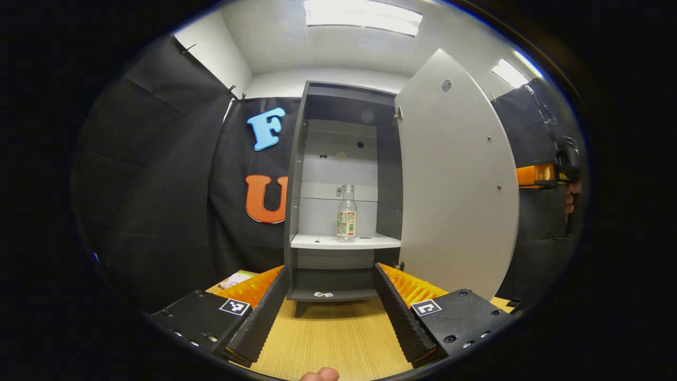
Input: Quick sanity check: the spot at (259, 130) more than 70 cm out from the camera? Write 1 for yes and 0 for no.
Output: 1
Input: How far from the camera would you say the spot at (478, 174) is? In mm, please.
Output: From where the picture was taken, the spot at (478, 174) is about 217 mm away.
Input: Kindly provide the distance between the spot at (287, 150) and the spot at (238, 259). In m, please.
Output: The direct distance between the spot at (287, 150) and the spot at (238, 259) works out to 0.828 m.
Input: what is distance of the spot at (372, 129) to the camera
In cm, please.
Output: From where the picture was taken, the spot at (372, 129) is about 80.1 cm away.
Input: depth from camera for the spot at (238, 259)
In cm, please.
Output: From where the picture was taken, the spot at (238, 259) is about 84.1 cm away.
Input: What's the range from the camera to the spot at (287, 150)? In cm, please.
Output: In camera coordinates, the spot at (287, 150) has a depth of 95.1 cm.
